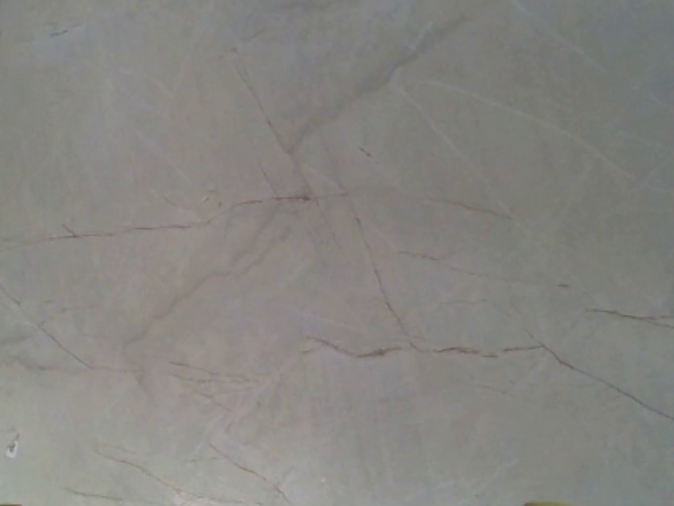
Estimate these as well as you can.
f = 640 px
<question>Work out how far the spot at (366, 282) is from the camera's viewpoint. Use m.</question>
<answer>0.197 metres</answer>
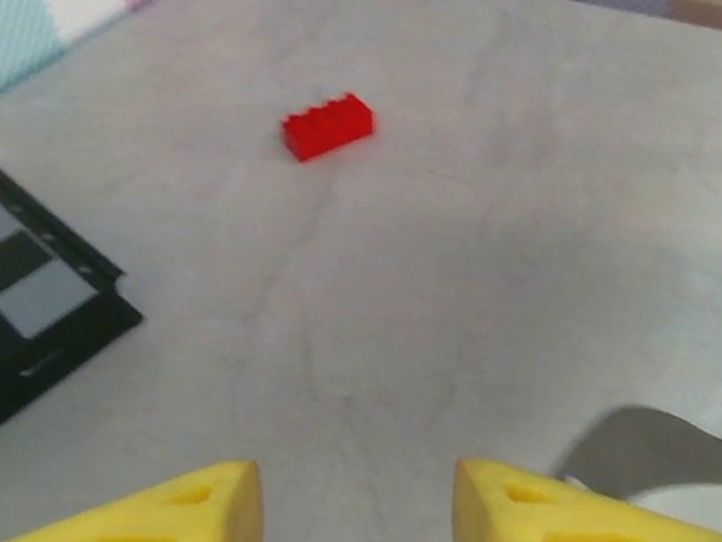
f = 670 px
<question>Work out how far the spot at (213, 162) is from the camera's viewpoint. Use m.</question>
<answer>0.487 metres</answer>
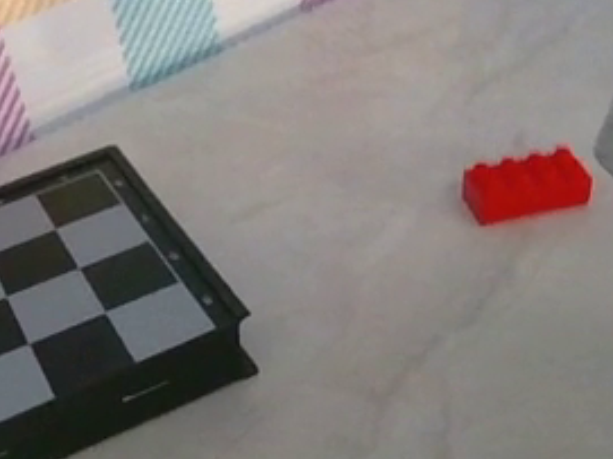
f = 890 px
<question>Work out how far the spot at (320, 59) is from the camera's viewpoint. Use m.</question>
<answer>0.691 metres</answer>
